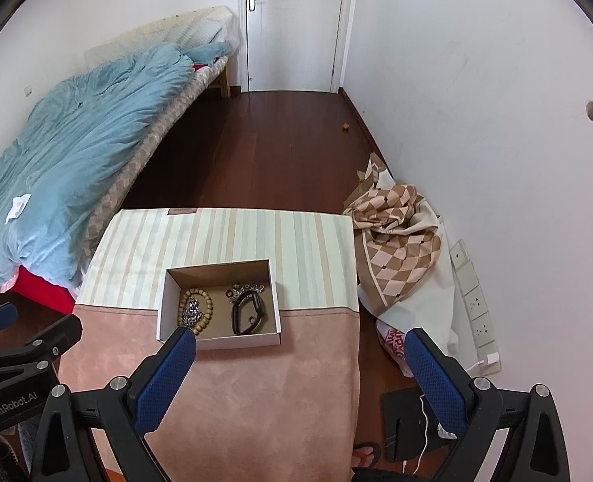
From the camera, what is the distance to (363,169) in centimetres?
141.3

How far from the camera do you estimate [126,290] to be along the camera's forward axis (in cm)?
41.2

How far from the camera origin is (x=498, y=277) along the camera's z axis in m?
0.52

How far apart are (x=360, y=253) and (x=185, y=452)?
0.75 m

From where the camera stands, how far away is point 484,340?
538 mm

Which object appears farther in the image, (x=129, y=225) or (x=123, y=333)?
(x=129, y=225)

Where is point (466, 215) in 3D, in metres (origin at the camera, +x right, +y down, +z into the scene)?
(0.549, -0.091, 0.671)

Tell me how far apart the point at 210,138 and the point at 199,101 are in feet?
2.71

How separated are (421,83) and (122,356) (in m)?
1.34

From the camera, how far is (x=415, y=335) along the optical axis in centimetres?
9.6

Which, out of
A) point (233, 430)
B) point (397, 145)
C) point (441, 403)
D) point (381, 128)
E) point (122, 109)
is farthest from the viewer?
point (381, 128)

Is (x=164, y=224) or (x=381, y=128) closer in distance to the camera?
(x=164, y=224)

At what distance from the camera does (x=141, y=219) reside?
0.52m

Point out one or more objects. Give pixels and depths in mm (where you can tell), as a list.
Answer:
- open white cardboard box (163, 306): 338 mm
- wooden bead bracelet (206, 302)
- table (260, 407): 314 mm
- white door (293, 35)
- blue duvet (65, 143)
- black band (246, 313)

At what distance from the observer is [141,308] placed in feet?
1.29

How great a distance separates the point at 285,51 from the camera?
1.80 metres

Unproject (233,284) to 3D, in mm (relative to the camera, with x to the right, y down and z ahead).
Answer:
(-112, 76, 432)

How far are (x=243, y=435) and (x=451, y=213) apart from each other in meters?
0.88
